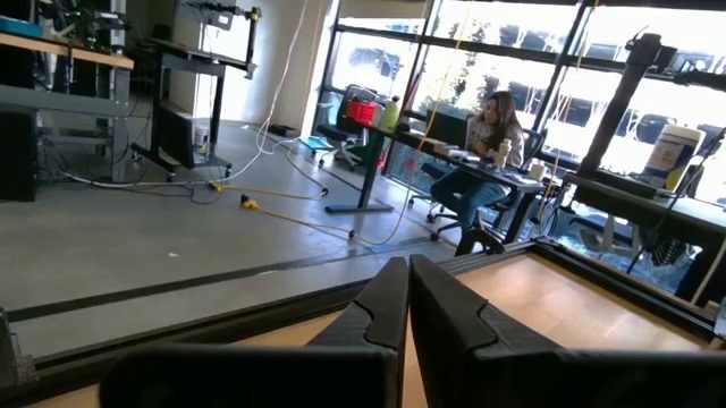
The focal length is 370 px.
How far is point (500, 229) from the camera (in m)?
2.503
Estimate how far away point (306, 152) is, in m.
4.587
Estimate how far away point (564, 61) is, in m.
2.973
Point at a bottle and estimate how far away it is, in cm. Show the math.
Pixel: (391, 112)
Edge pixels: (387, 130), (396, 96)
Size in the image = sqrt((396 - 387)^2 + (130 - 96)^2) = 35 px
Real size: about 24.3 cm
Depth = focal length * real size / size in the image = 370 * 24.3 / 35 = 256.9 cm
